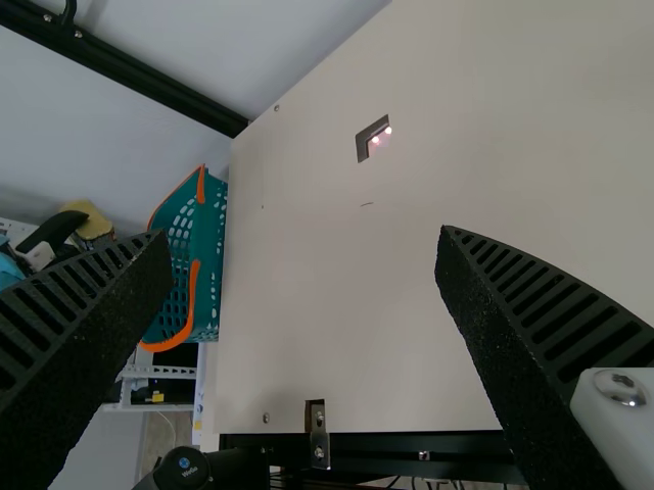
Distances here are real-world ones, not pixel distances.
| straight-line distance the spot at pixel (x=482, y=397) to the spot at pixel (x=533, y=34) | 38 cm |
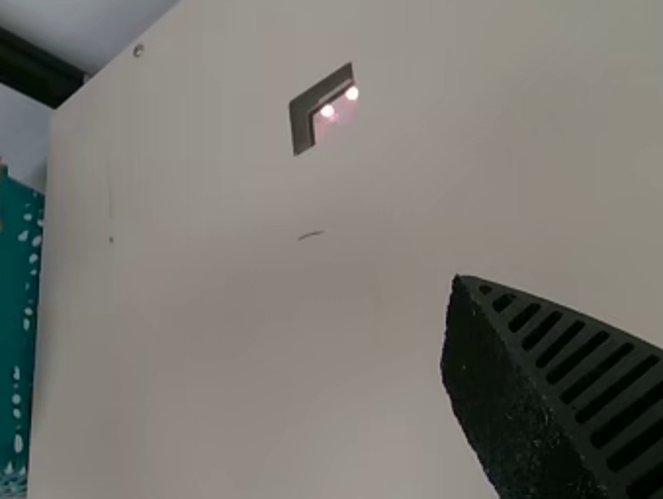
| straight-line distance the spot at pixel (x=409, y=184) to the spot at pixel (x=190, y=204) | 23 cm |
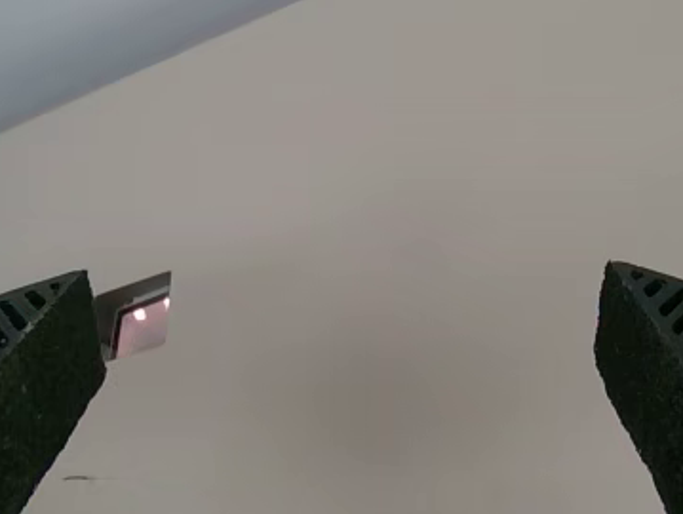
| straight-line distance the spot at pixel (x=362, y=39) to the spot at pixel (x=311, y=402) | 24 cm |
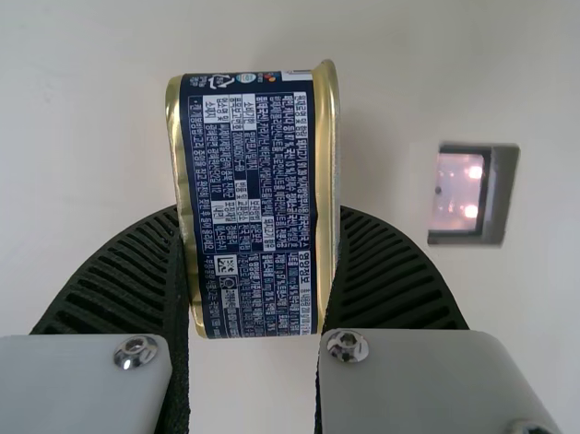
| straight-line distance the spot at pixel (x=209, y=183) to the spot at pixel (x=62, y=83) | 12 cm |
